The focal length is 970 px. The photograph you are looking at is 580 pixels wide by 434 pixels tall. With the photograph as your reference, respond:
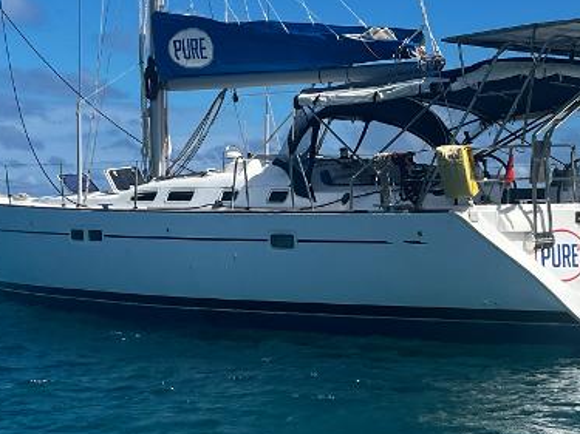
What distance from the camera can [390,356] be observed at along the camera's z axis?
10628 mm

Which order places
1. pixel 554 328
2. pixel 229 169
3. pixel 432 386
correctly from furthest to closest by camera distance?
1. pixel 229 169
2. pixel 554 328
3. pixel 432 386

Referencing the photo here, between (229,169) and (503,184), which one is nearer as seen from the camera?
(503,184)

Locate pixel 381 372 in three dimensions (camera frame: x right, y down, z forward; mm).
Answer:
(919, 1573, 9670)

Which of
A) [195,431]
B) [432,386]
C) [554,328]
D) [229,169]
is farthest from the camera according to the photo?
[229,169]

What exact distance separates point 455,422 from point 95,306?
8200 millimetres

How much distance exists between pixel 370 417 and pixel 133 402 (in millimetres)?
2168

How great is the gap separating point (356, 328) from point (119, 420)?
15.2 feet

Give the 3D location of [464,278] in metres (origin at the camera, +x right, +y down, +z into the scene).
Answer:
(1.96, 0.69, 10.80)

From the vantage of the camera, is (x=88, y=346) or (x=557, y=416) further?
(x=88, y=346)

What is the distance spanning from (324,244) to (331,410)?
3860mm

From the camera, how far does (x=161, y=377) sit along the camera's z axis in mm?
9746

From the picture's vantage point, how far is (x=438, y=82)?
11.8 meters

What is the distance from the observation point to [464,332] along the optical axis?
440 inches

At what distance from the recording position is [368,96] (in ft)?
39.7

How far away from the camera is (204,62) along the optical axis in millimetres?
14716

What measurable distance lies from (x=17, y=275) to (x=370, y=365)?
801cm

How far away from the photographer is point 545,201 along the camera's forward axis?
445 inches

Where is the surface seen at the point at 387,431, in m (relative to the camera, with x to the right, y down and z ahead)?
(0.74, 1.63, 7.26)

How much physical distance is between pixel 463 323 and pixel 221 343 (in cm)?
295

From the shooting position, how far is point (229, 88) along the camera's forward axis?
48.7 ft

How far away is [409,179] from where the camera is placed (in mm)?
11697

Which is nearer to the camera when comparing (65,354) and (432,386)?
(432,386)
